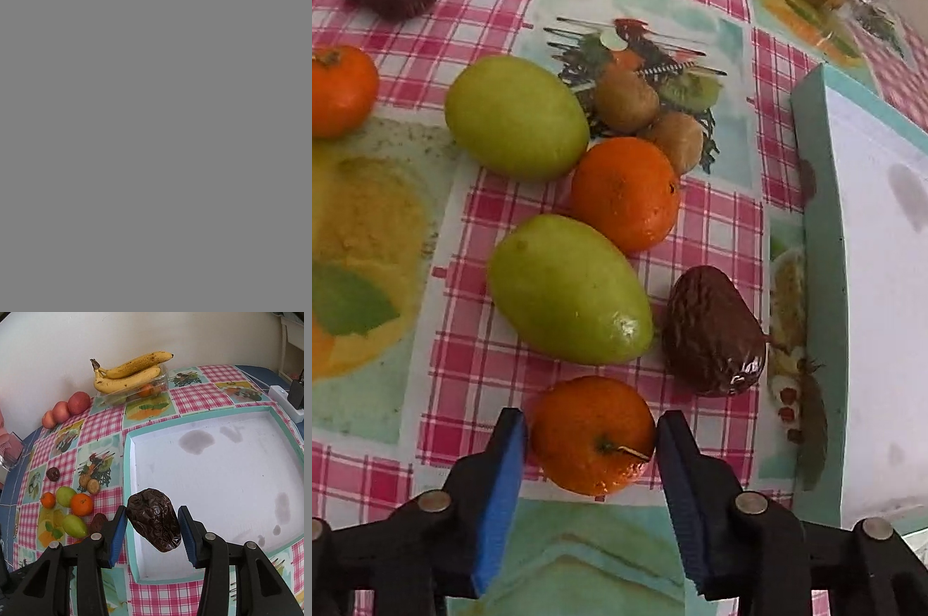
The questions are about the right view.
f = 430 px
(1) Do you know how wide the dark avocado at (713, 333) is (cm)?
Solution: Somewhere near 3.4 cm.
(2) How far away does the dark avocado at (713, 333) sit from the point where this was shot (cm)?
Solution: 13.1 cm, roughly.
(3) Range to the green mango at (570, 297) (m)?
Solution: Roughly 0.115 m.
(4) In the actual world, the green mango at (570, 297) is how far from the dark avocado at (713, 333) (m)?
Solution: Around 0.048 m.
